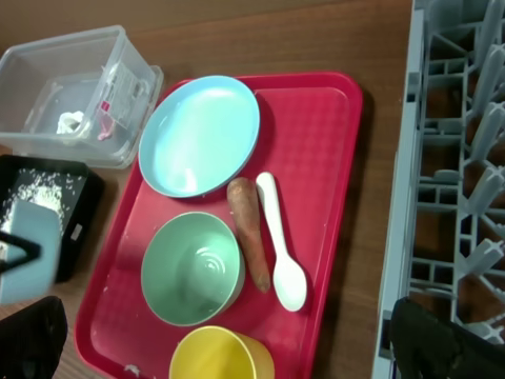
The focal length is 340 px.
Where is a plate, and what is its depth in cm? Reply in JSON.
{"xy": [202, 127], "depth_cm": 48.0}
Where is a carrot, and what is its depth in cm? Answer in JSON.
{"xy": [242, 191], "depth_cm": 38.1}
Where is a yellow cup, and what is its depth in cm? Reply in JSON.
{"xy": [218, 354], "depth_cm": 32.4}
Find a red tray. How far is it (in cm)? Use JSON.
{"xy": [309, 101], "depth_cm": 42.3}
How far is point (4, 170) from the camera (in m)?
0.635
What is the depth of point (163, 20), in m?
0.603
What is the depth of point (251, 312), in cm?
35.8
